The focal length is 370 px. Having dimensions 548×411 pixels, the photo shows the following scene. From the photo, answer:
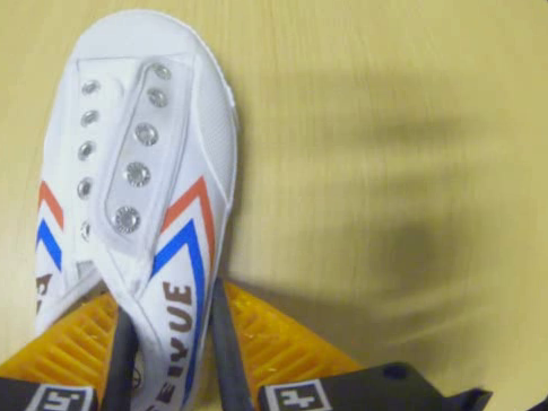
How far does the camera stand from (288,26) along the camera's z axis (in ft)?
0.716

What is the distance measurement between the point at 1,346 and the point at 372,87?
28.8 centimetres

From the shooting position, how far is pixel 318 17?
0.221 meters

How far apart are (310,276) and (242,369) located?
3.81 inches

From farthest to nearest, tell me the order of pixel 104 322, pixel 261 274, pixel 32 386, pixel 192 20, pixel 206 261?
1. pixel 192 20
2. pixel 261 274
3. pixel 206 261
4. pixel 104 322
5. pixel 32 386

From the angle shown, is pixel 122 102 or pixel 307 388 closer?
pixel 307 388

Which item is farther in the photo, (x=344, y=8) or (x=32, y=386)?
(x=344, y=8)

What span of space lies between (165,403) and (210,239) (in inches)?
3.17

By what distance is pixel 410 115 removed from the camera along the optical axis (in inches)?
8.37

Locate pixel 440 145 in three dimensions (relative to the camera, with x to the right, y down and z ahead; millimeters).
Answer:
(104, -37, 211)

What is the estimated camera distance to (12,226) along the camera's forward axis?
17.8cm

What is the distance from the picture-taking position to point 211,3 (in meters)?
0.219

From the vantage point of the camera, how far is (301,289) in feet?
0.614

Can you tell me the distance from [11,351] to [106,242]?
5.09 inches

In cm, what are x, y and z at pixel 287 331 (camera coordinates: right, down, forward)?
(0.7, 4.9, 12.0)

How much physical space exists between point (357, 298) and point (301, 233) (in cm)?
5.1

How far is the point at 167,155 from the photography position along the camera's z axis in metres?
0.139

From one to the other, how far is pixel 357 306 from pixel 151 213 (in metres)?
0.121

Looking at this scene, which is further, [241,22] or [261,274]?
[241,22]

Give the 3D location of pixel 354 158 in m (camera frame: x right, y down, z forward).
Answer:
(0.046, -0.028, 0.204)

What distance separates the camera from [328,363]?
102mm

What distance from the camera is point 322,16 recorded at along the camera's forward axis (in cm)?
22.2

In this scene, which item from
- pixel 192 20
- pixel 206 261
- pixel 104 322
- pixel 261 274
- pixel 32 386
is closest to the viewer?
pixel 32 386
